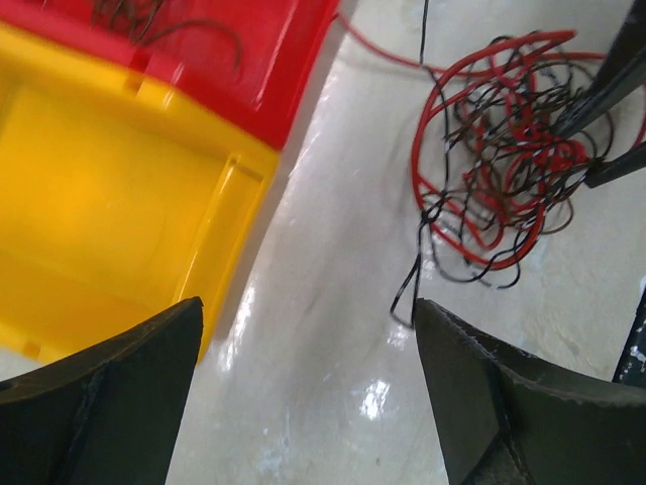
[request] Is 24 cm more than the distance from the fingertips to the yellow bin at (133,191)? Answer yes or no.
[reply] yes
